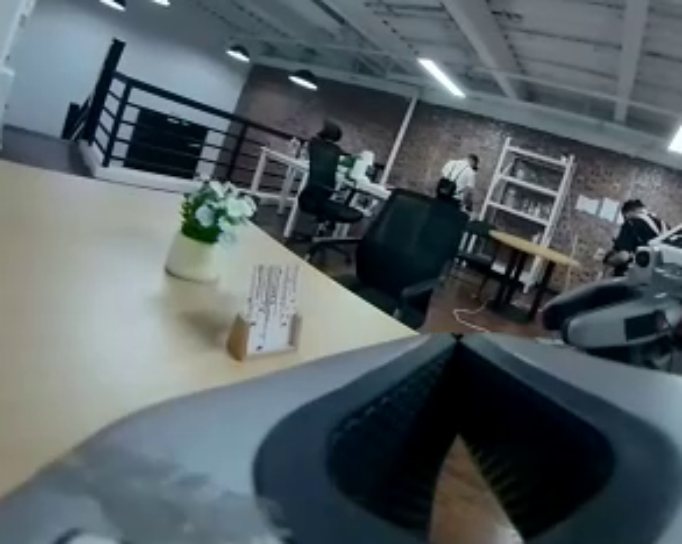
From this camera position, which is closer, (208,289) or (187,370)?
(187,370)

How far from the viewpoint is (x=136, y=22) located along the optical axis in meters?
4.038

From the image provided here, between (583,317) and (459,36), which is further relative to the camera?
(459,36)

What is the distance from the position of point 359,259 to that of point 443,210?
536 millimetres

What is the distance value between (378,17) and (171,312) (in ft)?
14.926

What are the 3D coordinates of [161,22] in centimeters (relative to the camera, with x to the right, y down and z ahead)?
(-284.1, -330.4, 423.5)

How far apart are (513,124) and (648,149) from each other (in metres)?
1.908

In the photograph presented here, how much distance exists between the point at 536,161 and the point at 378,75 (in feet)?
8.541

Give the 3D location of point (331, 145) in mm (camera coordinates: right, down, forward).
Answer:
(-129, -1227, 3381)

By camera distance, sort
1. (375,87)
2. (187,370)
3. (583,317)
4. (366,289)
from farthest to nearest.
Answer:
(375,87)
(366,289)
(187,370)
(583,317)

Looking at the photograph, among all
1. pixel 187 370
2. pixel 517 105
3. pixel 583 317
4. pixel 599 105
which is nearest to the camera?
pixel 583 317

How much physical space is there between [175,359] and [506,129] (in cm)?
484.1

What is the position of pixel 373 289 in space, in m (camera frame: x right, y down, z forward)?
(0.168, 0.094, 1.919)

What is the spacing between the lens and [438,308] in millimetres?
3316

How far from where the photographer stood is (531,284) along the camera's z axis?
385.2cm

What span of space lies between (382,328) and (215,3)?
5578mm

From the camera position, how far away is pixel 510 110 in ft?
13.324

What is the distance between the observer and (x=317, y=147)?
10.957 feet

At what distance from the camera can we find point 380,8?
3.508 meters

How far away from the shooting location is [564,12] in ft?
6.992

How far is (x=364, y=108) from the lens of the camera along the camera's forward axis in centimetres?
464.1

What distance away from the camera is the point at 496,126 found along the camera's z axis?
13.778 feet

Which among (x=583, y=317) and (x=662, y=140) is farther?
(x=662, y=140)
